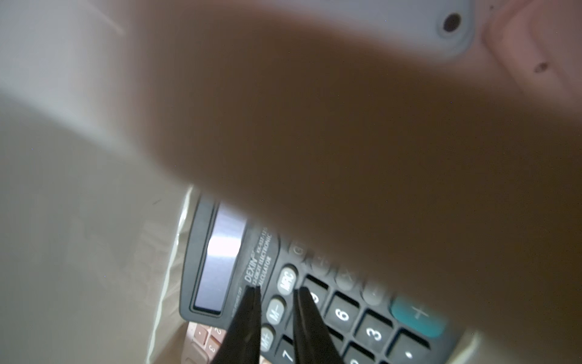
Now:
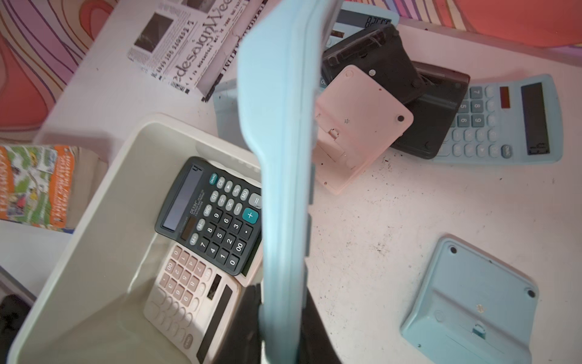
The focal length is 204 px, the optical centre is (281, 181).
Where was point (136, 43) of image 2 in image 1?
out of view
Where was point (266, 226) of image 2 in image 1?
moved
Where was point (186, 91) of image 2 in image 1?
out of view
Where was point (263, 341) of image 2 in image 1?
moved
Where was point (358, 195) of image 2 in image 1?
out of view
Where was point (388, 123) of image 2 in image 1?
out of view
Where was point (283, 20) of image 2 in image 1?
moved
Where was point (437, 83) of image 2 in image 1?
out of view
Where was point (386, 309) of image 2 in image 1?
out of view
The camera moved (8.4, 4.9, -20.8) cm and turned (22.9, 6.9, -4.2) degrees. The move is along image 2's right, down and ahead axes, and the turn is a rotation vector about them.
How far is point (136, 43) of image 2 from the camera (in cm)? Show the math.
Match in image 1: out of view, so can't triangulate
Depth by eye ≈ 40.6 cm
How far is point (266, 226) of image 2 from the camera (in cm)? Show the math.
Match in image 1: it moved, so can't triangulate
Depth by eye ≈ 6.2 cm
